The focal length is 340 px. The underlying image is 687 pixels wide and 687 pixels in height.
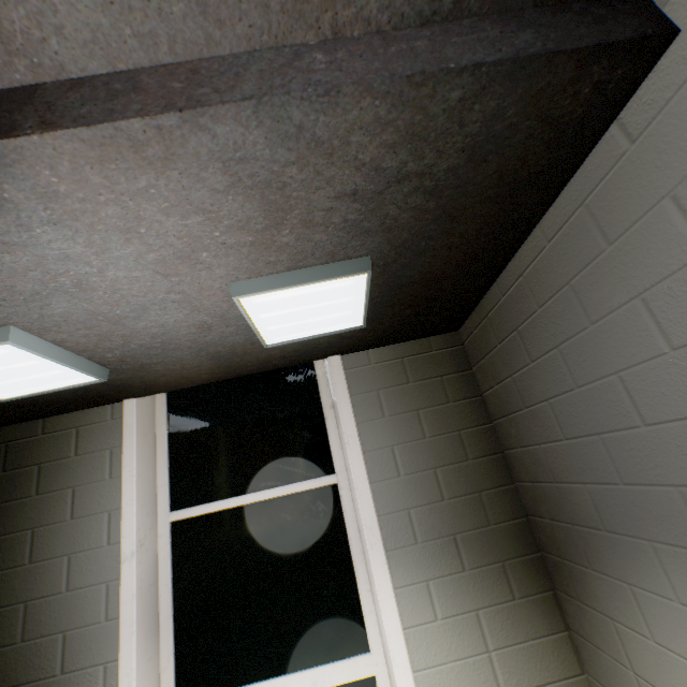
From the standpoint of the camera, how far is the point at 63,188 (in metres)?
0.76

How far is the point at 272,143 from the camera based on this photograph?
76 cm

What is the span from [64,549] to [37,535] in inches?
7.2

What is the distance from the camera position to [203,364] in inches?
72.0

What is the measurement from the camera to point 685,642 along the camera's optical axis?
1027 millimetres

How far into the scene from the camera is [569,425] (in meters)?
1.34

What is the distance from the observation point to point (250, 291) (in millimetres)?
1202

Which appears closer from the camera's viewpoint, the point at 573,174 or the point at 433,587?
the point at 573,174

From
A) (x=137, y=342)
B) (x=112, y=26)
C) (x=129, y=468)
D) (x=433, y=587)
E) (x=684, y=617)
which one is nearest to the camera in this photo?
(x=112, y=26)

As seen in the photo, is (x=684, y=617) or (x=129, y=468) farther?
(x=129, y=468)

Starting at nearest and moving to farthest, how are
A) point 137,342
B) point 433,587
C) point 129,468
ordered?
1. point 137,342
2. point 433,587
3. point 129,468

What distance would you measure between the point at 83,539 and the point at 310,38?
94.6 inches

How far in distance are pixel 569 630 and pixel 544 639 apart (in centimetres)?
13

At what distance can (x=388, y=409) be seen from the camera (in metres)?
2.04

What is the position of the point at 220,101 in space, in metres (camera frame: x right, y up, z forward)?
(-0.24, 0.47, 0.67)

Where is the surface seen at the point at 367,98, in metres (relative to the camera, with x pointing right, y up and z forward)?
(0.05, 0.51, 0.72)

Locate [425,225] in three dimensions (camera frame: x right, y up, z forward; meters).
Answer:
(0.28, 0.39, 1.15)

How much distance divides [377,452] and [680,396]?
1354 millimetres

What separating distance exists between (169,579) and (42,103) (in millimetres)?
2173

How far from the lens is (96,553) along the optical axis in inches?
70.8

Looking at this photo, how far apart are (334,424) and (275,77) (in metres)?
1.82

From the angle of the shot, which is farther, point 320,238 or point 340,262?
point 340,262

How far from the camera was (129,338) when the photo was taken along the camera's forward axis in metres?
1.42
